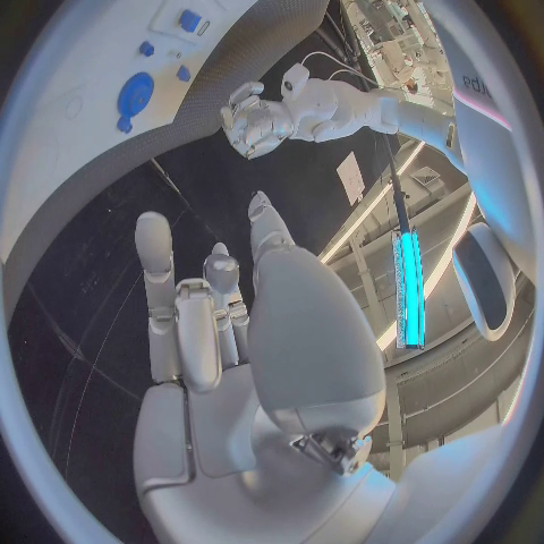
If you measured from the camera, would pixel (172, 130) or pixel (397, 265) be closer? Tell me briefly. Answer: Closer: pixel (172, 130)
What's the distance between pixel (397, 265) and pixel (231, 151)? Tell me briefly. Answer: Estimated: 99.3 centimeters.
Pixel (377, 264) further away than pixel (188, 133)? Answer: yes
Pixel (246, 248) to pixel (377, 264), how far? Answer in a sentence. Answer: They're about 257.9 centimeters apart.
